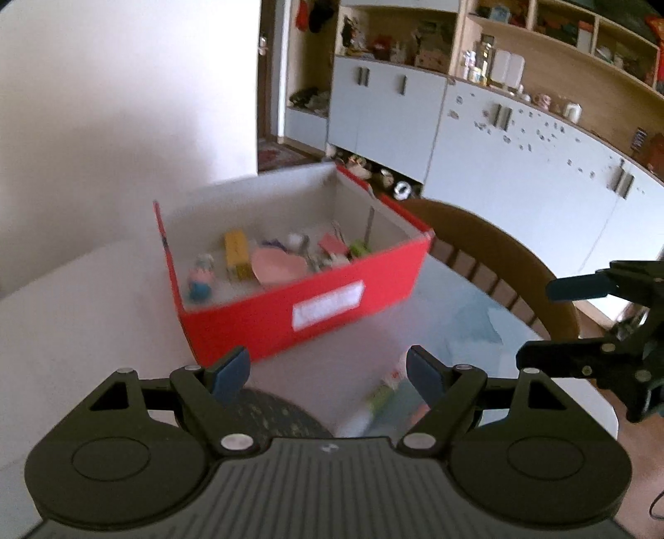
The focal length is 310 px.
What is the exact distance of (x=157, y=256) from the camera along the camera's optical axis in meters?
0.429

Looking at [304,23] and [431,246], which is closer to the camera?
[431,246]

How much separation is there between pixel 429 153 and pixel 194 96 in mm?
1521

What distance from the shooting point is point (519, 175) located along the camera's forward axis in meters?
1.501

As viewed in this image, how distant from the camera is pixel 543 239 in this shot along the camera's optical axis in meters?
1.552

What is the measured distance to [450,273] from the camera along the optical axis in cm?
46.0

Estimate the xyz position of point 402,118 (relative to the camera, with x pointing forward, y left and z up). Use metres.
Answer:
(1.907, -0.500, 1.084)

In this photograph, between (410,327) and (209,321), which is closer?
(209,321)

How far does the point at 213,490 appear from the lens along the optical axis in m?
0.043

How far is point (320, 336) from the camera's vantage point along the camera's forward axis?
353 mm

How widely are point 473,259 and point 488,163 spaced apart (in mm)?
1399

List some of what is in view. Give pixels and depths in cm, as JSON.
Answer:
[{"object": "white-and-green tube", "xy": [382, 398], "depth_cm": 28.2}, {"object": "dark round mat", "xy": [270, 415], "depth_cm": 27.5}, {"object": "yellow block", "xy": [237, 253], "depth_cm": 39.4}, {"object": "wooden chair", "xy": [498, 257], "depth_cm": 52.1}, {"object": "red cardboard box", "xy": [307, 303], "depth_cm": 28.9}, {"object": "little figurine", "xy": [201, 278], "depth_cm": 36.1}]

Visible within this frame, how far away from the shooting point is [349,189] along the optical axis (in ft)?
1.475

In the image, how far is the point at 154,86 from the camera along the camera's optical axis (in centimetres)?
78.8

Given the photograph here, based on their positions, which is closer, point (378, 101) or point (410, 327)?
point (410, 327)

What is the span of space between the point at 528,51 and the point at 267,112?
2.401 meters

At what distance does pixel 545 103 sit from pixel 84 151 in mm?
2344

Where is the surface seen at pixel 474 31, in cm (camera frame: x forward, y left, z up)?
(137.7, -93.8, 158.4)
